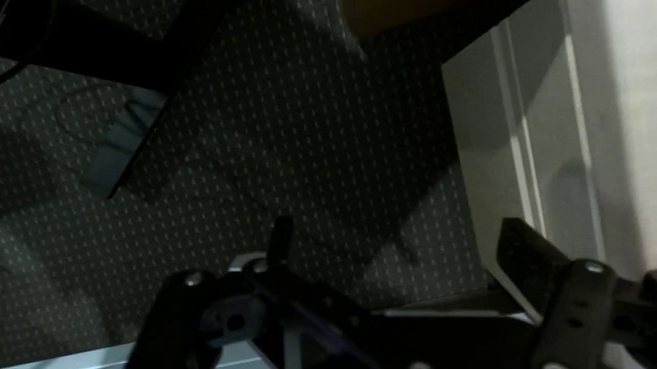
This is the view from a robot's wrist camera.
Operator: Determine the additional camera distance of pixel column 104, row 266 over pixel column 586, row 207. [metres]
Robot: 0.575 meters
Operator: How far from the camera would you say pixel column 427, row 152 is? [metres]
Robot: 0.795 meters
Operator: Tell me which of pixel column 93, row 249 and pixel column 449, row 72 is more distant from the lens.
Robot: pixel column 93, row 249
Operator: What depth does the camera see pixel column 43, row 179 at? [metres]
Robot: 0.872 meters
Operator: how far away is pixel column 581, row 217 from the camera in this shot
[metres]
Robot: 0.333 meters
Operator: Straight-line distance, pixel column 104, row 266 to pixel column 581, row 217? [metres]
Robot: 0.962 meters
